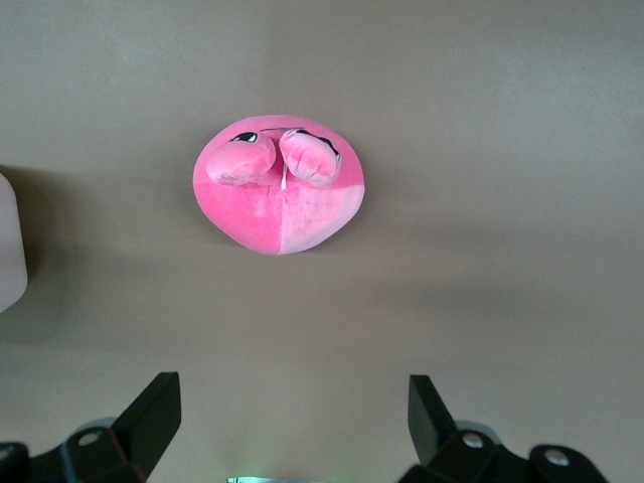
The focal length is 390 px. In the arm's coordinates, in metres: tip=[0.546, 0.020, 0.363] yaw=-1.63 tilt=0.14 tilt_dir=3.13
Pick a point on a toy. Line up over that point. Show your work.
Toy: at (280, 181)
Where the gripper would land: (309, 238)
Offset right in the image ≈ -0.025 m
Offset up in the image ≈ 0.064 m
Image right, in the arm's axes = (cos(yaw), sin(yaw)) = (cos(-1.63), sin(-1.63)) = (-0.059, -0.998)
Image up, in the arm's axes = (-sin(yaw), cos(yaw)) = (0.998, -0.059)
Move = offset right * image right + offset up * image up = -0.025 * (-0.059, -0.998) + 0.064 * (0.998, -0.059) = (0.065, 0.021) m
Target = tip + move = (0.546, 0.020) + (0.065, 0.021) = (0.611, 0.041) m
Length of the move = sqrt(0.065^2 + 0.021^2) = 0.068 m
Already lined up (within 0.02 m)? 0.068 >= 0.02, so no
